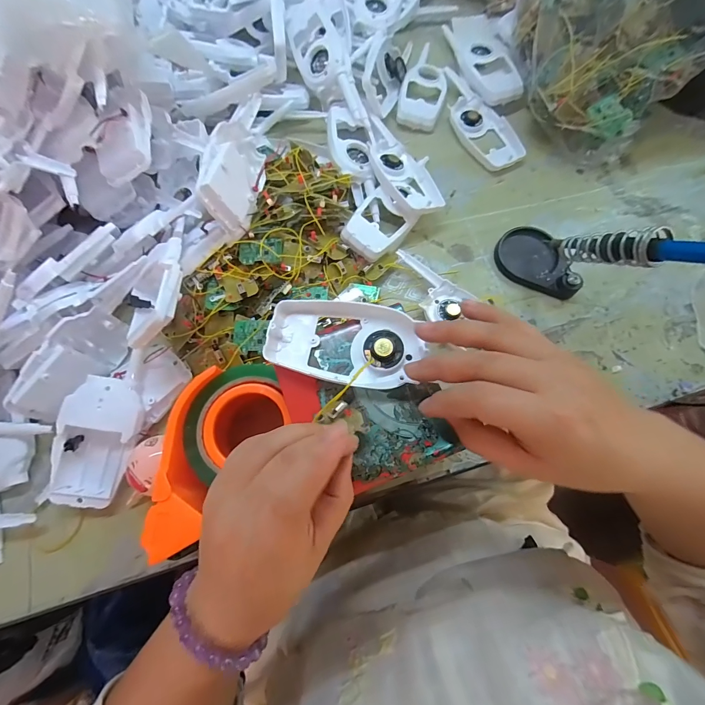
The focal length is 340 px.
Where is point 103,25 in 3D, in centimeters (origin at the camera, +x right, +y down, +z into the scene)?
(-20.2, -26.5, 27.9)

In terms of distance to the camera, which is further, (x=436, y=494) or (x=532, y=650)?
(x=436, y=494)

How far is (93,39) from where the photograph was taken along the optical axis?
280 mm

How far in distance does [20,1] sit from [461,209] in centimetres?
40.4

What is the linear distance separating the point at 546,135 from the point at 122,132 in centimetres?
46.6

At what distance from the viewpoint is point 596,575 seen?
1.044 feet

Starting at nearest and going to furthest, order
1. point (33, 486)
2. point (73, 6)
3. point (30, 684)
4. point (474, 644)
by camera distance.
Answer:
1. point (474, 644)
2. point (73, 6)
3. point (33, 486)
4. point (30, 684)

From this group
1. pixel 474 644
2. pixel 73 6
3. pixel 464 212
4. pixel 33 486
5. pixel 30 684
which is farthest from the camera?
pixel 30 684

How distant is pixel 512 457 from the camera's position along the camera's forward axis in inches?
7.70

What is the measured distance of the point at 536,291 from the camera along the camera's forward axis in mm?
367

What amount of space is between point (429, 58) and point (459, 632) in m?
0.646

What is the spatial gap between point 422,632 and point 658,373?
0.320 metres

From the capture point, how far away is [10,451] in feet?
1.057

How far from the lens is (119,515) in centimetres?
31.2

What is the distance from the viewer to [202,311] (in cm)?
35.3

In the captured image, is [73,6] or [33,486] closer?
[73,6]

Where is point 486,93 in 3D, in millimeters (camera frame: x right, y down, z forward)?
(170, -327, 435)

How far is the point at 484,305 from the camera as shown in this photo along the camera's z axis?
0.696 ft

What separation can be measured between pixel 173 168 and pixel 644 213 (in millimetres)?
539

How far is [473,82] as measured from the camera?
442mm

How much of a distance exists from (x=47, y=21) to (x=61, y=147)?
0.089 meters

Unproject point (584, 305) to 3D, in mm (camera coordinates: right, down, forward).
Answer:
(243, -50, 361)

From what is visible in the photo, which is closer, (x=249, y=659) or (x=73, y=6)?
(x=249, y=659)
